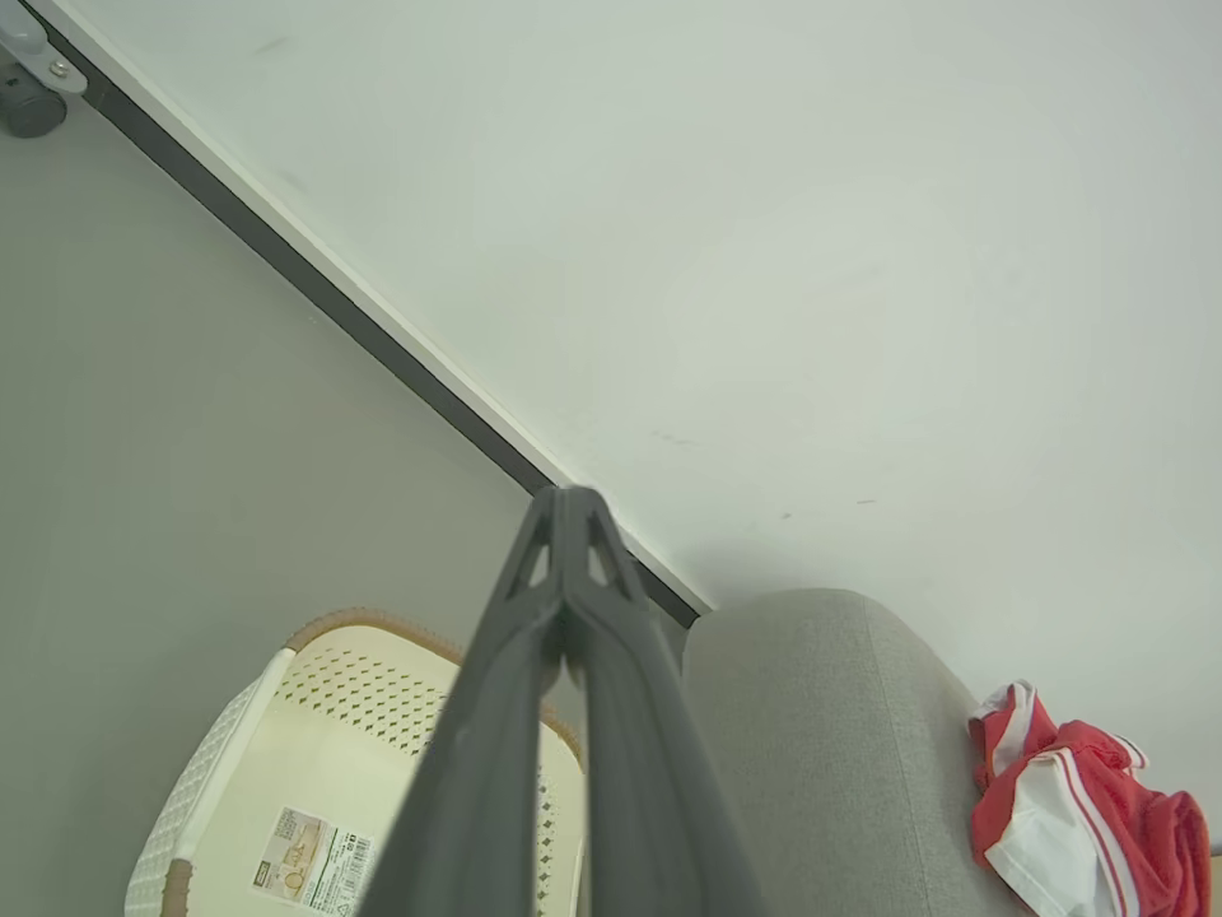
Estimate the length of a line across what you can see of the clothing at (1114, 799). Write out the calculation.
Actual size ≈ 16.7 cm
Endpoints: (979, 799), (1193, 799)
Apparent size = 1193 − 979 = 214 px
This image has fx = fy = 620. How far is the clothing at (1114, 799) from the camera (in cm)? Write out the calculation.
Distance = focal length × actual size ÷ apparent size = 620 × 16.7 ÷ 214 = 48.4 cm
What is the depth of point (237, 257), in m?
0.645
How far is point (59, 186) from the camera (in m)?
0.529
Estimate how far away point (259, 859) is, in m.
0.444
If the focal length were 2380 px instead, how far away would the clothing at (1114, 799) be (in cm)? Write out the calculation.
Distance = focal length × actual size ÷ apparent size = 2380 × 16.7 ÷ 214 = 185.7 cm
